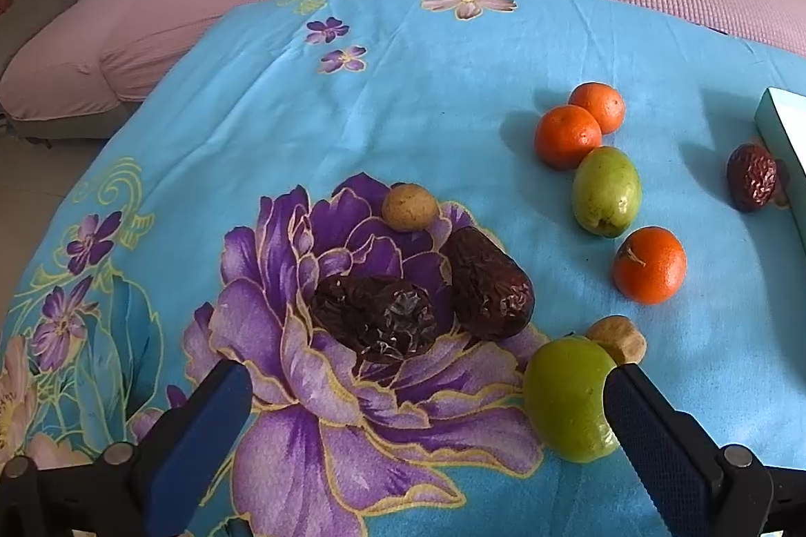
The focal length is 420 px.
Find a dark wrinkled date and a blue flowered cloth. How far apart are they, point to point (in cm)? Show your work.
Dark wrinkled date: pixel (491, 290), depth ~ 16.4 cm
Blue flowered cloth: pixel (380, 505), depth ~ 14.1 cm
Difference across the image ~ 9.4 cm
Depth difference = 16.4 - 14.1 = 2.3 cm
Total distance = sqrt(difference across the image**2 + depth difference**2) = sqrt(9.4**2 + 2.3**2) = 9.7 cm
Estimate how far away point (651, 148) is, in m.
0.236
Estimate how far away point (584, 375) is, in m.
0.138
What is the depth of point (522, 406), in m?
0.163
